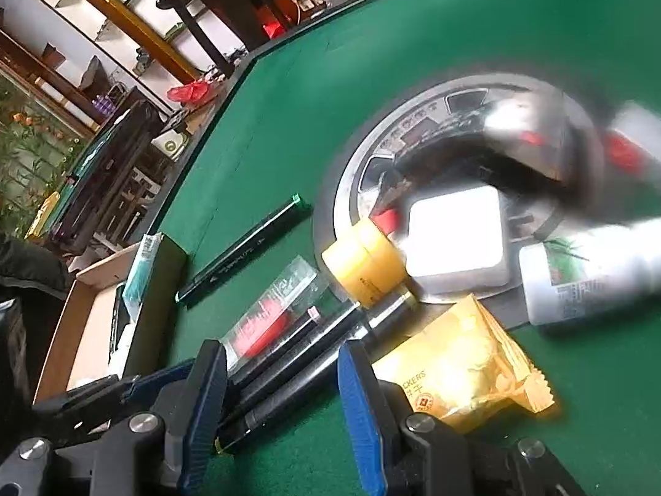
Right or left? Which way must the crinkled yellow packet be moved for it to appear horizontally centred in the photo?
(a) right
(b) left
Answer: (b)
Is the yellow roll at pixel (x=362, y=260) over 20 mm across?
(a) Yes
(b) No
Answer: (a)
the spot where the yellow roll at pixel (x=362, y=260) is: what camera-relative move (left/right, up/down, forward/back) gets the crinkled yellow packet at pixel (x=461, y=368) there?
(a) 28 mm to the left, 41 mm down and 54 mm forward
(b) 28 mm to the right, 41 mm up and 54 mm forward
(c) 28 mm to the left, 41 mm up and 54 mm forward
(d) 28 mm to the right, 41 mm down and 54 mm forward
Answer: (c)
